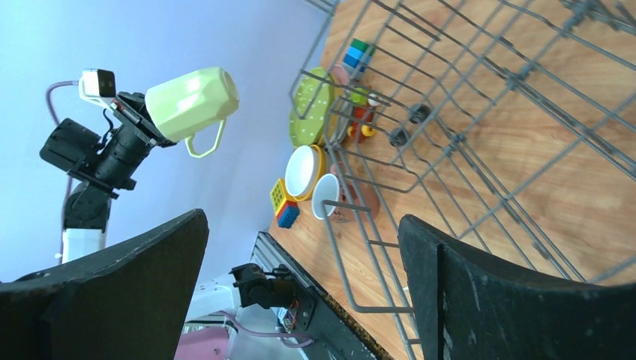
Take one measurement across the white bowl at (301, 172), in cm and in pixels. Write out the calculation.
True size: about 11.0 cm
Edge pixels: (291, 195), (311, 148)
Size in pixels = sqrt((311 - 291)^2 + (195 - 148)^2) = 51 px
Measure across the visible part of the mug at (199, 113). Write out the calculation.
True size: about 11.7 cm
Edge pixels: (158, 129), (238, 99)
Size in pixels = sqrt((238 - 158)^2 + (129 - 99)^2) = 85 px
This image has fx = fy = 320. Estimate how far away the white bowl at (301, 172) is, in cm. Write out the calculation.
Distance = focal length * true size / size in pixels = 320 * 11.0 / 51 = 69.0 cm
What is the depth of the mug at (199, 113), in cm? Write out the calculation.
Distance = focal length * true size / size in pixels = 320 * 11.7 / 85 = 44.0 cm
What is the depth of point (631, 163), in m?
0.285
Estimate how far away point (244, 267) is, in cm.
71.3
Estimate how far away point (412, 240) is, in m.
0.125
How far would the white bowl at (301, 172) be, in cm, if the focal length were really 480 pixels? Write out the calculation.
Distance = focal length * true size / size in pixels = 480 * 11.0 / 51 = 103.5 cm
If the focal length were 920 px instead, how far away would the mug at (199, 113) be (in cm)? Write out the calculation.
Distance = focal length * true size / size in pixels = 920 * 11.7 / 85 = 126.6 cm
